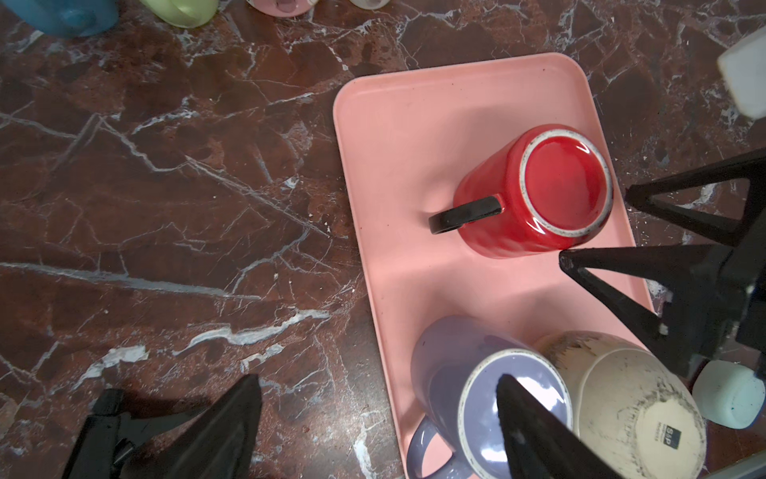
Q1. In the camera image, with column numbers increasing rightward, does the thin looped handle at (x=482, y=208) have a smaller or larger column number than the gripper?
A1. larger

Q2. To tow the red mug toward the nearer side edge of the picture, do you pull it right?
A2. yes

